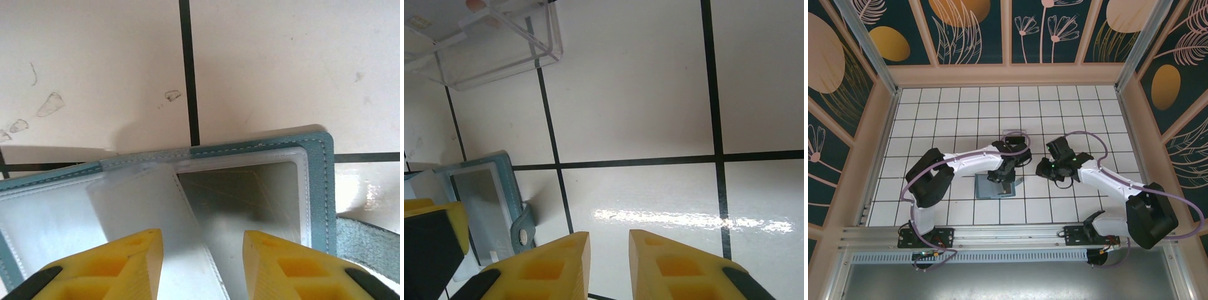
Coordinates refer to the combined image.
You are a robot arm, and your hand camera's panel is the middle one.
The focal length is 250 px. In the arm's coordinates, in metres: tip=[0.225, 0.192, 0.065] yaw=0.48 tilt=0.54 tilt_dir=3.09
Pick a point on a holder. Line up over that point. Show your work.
Holder: pixel (510, 200)
Going straight down, the gripper lands at: (653, 195)
Error right in the picture: about -0.108 m
Error up in the picture: about -0.019 m
Picture right, in the arm's axes = (cos(yaw), sin(yaw)) = (cos(0.48), sin(0.48)) = (0.887, 0.462)
Picture up, in the arm's axes = (-sin(yaw), cos(yaw)) = (-0.462, 0.887)
Move = error right * picture right + error up * picture up = -0.108 * (0.887, 0.462) + (-0.019) * (-0.462, 0.887) = (-0.087, -0.067) m
Target = tip + move = (0.225, 0.192) + (-0.087, -0.067) = (0.138, 0.125) m
Length of the move = sqrt((-0.087)^2 + (-0.067)^2) = 0.110 m
Lined up before the move (within 0.02 m)? 0.110 >= 0.02, so no
